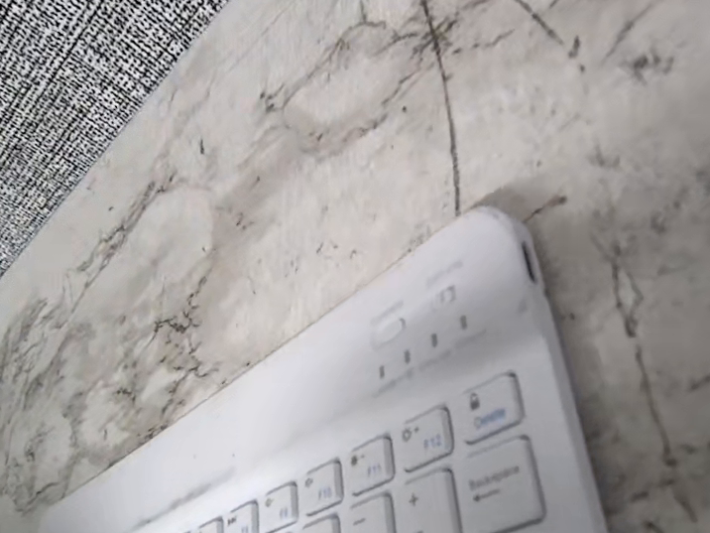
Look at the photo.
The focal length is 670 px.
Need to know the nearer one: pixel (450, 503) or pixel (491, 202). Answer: Pixel (450, 503).
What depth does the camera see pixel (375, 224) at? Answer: Roughly 16.7 cm.
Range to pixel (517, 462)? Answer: Roughly 11.0 cm.
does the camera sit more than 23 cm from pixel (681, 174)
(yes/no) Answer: No.
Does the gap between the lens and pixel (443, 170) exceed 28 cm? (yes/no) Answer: No.
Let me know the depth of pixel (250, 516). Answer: Roughly 16.2 cm.
